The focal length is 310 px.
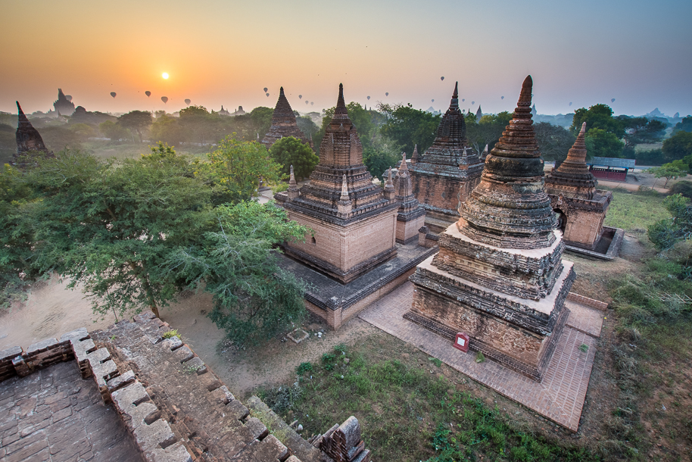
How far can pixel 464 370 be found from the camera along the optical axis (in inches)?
422

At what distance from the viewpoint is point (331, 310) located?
1274 centimetres

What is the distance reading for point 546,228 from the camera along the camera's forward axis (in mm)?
10740

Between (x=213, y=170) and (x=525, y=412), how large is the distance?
72.2ft

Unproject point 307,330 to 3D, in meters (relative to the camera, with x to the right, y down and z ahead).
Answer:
(-1.63, 4.18, 12.84)

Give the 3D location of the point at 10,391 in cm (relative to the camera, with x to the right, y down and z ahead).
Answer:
(-636, 304, 582)

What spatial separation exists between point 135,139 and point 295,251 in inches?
2861

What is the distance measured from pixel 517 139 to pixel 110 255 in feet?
47.4

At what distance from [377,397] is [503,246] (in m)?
6.71

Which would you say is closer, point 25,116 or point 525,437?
point 525,437

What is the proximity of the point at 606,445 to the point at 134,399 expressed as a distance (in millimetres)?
11433

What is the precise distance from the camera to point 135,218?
11.3 meters

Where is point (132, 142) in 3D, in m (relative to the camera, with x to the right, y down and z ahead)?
(-47.45, -19.67, 68.57)

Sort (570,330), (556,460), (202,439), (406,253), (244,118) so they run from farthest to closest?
(244,118) → (406,253) → (570,330) → (556,460) → (202,439)

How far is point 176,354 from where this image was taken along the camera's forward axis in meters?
7.44

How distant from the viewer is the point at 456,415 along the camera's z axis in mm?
9195

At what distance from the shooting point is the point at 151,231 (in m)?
11.3

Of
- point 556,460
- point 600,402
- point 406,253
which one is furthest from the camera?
point 406,253

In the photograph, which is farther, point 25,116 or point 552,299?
point 25,116

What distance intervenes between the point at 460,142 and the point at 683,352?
15.0 m

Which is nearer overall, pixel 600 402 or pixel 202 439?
pixel 202 439

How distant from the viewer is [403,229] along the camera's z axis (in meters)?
19.4

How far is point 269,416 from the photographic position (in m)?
7.74
